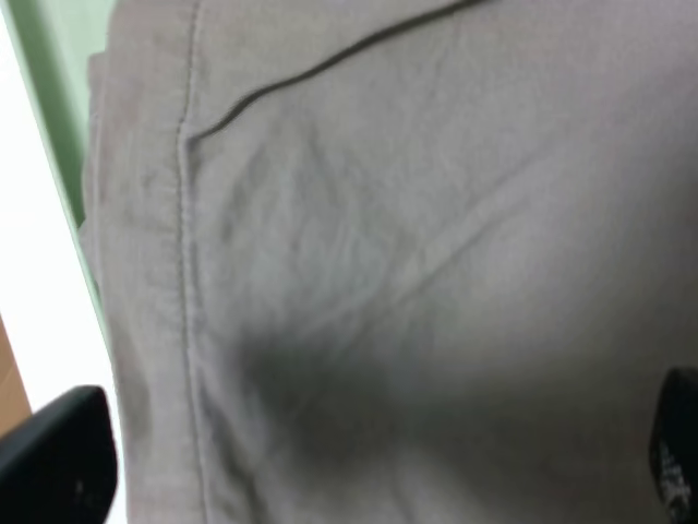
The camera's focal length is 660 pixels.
Q: Estimate how far from the lens pixel (56,290) is. In m, please. Reply in plain English.
A: I'd estimate 0.223m.
Q: Is pixel (100,301) less than 0.3m from the camera?
A: yes
Q: Is pixel (47,294) out past 0.1m from the camera?
A: yes
